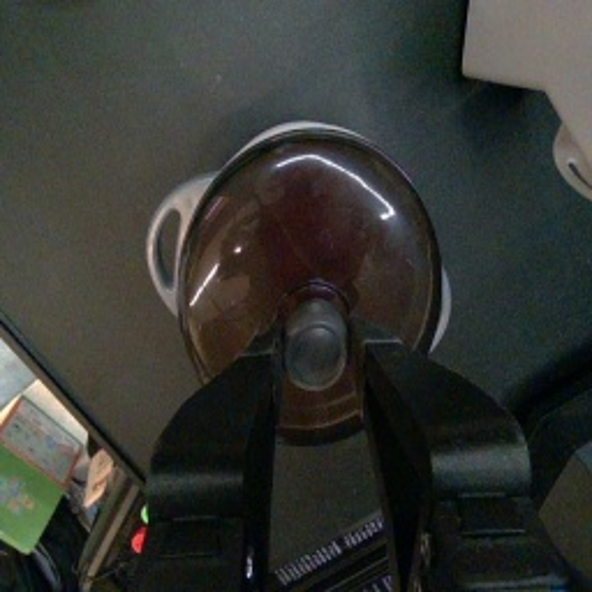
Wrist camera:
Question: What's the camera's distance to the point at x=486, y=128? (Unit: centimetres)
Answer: 22.1 centimetres

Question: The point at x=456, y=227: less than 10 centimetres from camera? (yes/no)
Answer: No

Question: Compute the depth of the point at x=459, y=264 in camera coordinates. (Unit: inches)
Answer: 9.8 inches

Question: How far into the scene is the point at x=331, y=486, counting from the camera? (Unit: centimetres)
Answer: 30.8 centimetres

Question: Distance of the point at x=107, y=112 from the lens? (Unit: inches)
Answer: 8.2 inches

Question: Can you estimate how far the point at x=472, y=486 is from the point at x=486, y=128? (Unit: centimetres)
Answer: 20.0 centimetres

